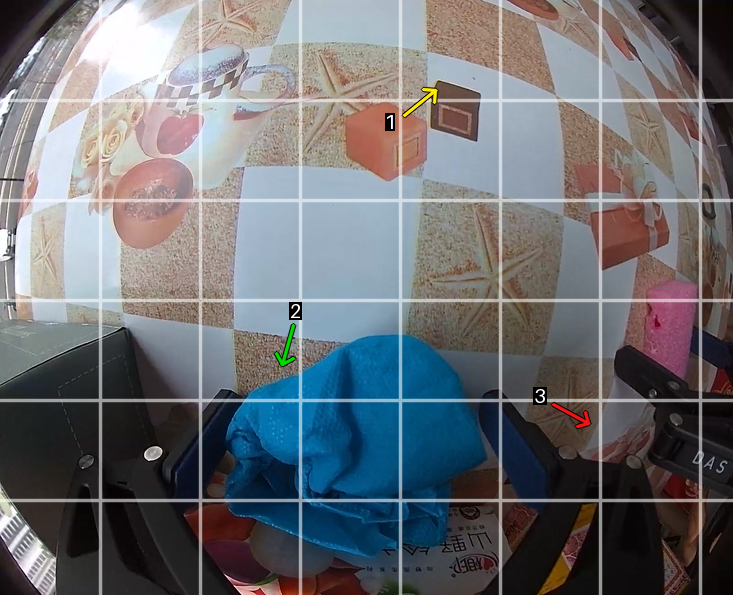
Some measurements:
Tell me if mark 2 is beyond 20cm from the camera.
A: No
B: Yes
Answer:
A
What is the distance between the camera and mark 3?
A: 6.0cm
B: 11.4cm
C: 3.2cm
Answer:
B
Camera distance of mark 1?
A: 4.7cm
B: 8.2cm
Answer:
B
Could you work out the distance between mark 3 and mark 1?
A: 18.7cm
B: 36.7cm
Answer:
A
